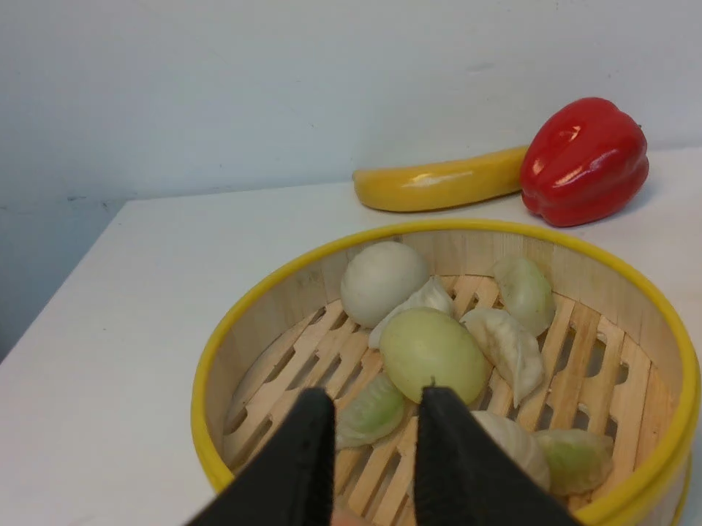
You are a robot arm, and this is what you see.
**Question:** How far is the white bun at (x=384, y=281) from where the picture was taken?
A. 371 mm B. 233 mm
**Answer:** A.

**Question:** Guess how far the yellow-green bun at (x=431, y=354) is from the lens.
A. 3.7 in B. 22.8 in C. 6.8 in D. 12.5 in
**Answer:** D.

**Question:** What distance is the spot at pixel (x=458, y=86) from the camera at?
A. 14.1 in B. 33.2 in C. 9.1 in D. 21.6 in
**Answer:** D.

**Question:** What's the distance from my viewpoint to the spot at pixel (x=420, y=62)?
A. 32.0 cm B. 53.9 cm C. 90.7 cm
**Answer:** B.

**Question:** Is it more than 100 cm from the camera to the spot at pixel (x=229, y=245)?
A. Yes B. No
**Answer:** B.

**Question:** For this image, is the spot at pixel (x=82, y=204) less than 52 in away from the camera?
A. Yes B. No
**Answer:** A.

